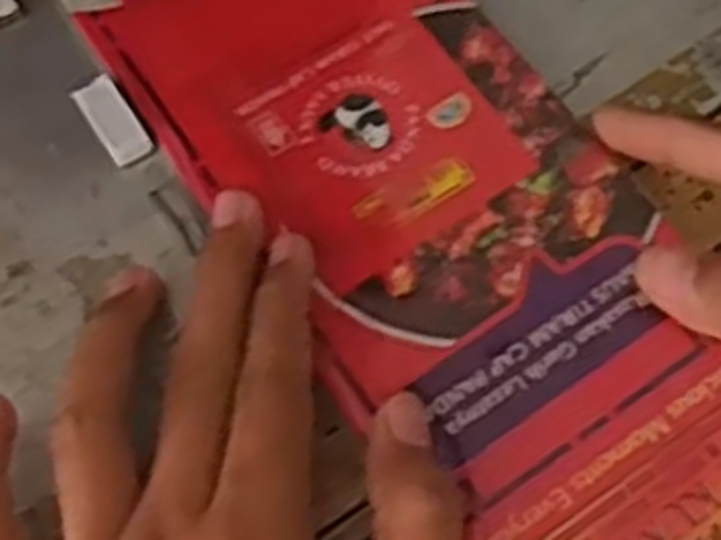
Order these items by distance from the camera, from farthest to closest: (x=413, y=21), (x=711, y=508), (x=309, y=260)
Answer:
(x=413, y=21) > (x=309, y=260) > (x=711, y=508)

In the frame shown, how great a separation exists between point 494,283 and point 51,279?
126 mm

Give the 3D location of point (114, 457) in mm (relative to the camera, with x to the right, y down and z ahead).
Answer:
(-60, 46, 329)

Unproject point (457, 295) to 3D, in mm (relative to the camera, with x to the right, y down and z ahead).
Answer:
(27, 7, 357)

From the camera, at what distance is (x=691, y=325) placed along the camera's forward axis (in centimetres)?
33.8

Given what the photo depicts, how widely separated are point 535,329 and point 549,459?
0.037 meters

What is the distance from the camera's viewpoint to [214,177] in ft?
1.257

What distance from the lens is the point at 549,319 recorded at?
35.0 cm

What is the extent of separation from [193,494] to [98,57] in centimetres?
15.2

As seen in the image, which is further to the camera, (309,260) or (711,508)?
(309,260)

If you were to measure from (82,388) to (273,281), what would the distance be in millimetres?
55

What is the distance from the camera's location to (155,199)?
0.383 metres

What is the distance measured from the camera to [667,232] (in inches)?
13.93

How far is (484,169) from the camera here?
37.2 centimetres

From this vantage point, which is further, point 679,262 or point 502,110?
point 502,110

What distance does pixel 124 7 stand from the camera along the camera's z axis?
1.346ft

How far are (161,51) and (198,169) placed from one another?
43 millimetres

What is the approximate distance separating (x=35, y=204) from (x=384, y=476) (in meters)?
0.139

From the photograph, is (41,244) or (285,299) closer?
(285,299)

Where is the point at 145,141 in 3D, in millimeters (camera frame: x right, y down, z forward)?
(-63, -38, 388)

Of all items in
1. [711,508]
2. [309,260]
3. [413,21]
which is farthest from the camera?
[413,21]

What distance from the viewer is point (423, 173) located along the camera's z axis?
37.4cm

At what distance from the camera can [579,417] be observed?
33.7 centimetres
